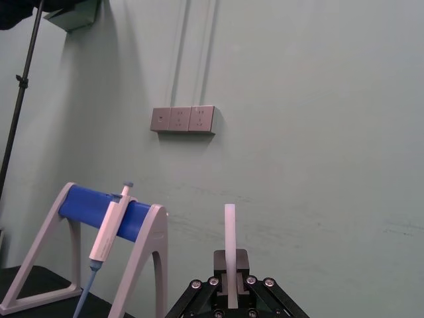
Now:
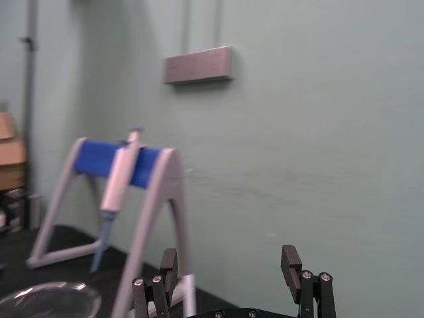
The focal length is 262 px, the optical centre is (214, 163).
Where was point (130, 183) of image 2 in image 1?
[117, 234]
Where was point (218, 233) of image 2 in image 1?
[193, 279]
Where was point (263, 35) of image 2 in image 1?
[243, 100]
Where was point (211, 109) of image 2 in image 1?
[193, 159]
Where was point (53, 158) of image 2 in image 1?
[25, 190]
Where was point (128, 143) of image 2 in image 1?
[120, 197]
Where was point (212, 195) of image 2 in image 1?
[188, 240]
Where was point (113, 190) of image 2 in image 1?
[102, 241]
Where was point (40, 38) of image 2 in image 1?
[29, 71]
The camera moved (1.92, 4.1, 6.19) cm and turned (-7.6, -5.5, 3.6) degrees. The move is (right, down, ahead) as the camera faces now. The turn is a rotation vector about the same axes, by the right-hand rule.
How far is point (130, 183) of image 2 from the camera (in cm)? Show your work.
In image 1: (117, 234)
Lens distortion: small
Corrected for the turn = (117, 234) rotated by (7.6, 5.5, -3.6) degrees = (150, 201)
Shift in x = 150 - 130 = 20 px
Pixels from centre = 150 - 214 = -64 px
Depth = (focal length · move right - pixels from centre · move ahead) / shift = (262 · 1.92 - (-64) · 6.19) / 20 = (503.04 - (-396.16)) / 20 = 899.2 / 20 = 45.0 cm
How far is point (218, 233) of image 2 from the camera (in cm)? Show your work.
In image 1: (193, 279)
Lens distortion: small
Corrected for the turn = (193, 279) rotated by (7.6, 5.5, -3.6) degrees = (225, 240)
Shift in x = 225 - 218 = 7 px, too small to triangulate
Estimated depth ≈ 81.7 cm
